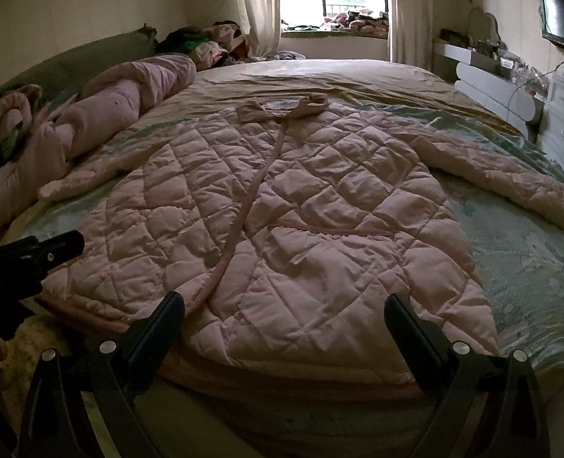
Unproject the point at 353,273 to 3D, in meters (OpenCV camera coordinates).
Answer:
(0.061, 0.038, 0.200)

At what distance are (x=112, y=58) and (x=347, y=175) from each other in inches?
75.38

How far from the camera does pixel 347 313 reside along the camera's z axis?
0.18 m

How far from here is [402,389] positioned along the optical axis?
14.7 cm

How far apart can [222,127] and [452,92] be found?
96.1 centimetres

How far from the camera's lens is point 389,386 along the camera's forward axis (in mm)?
150

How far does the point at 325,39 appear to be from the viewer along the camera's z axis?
206.7cm

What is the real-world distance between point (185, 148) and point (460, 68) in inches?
92.66

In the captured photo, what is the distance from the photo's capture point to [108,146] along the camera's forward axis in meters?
0.67

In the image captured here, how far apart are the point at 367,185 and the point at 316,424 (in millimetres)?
268

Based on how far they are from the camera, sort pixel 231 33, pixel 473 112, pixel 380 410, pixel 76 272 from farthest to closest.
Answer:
pixel 231 33 > pixel 473 112 > pixel 76 272 > pixel 380 410

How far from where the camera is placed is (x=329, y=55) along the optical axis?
7.164ft

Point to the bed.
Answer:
(527,267)

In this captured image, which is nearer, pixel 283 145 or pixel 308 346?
pixel 308 346

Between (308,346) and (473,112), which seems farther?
(473,112)

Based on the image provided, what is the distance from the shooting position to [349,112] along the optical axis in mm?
526

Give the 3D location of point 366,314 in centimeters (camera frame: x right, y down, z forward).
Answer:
(6.5, 6.6, 17.4)

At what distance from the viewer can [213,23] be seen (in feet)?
6.40
